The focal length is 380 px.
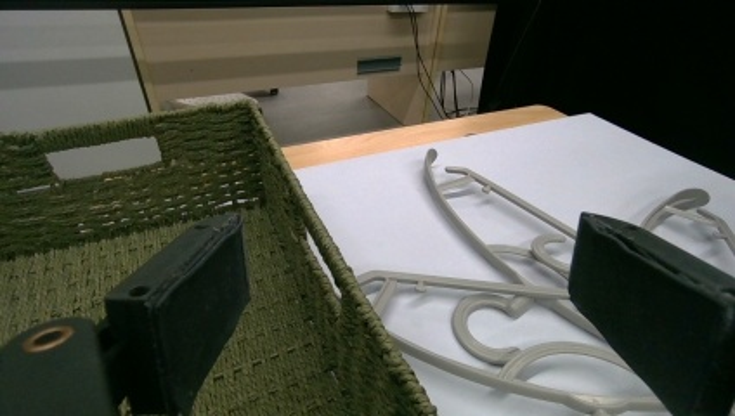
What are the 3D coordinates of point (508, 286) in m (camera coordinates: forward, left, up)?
(0.327, -0.122, -0.069)

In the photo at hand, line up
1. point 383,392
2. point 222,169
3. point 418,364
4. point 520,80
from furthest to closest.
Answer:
point 520,80
point 222,169
point 418,364
point 383,392

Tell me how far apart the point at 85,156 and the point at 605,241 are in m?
1.533

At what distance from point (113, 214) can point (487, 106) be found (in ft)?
5.239

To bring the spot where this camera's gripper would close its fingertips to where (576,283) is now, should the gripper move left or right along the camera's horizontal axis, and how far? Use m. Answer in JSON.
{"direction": "right", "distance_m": 0.040}

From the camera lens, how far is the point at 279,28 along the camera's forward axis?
1360mm

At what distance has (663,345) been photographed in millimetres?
69

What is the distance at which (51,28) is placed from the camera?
103.5 cm

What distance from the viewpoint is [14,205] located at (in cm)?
30.2

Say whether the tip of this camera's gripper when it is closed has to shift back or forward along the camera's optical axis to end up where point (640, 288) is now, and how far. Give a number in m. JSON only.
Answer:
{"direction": "back", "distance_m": 0.041}

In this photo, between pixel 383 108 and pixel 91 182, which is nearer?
pixel 91 182

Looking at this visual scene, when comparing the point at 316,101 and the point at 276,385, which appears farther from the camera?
the point at 316,101

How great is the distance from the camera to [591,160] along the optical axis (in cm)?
55.1

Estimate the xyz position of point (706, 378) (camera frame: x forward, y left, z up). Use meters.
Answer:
(0.062, -0.056, -0.028)

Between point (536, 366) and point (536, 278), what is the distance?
9.5cm

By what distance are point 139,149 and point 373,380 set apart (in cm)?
143.2

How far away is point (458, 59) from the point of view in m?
1.785

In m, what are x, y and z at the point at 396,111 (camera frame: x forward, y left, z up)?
(2.062, -0.151, 0.527)

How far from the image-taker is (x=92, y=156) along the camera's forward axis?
49.22 inches

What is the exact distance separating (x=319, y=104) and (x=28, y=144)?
1.914 metres

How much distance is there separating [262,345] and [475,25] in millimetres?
1805

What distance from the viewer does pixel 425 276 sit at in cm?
33.3

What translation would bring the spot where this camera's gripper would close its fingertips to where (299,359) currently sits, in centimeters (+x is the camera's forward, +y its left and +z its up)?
(15.4, 5.9, -10.1)

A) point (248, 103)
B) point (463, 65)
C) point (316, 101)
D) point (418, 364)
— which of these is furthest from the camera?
point (316, 101)

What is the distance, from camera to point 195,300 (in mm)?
70

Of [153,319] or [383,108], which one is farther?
[383,108]

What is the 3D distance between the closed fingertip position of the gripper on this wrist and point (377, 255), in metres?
0.252
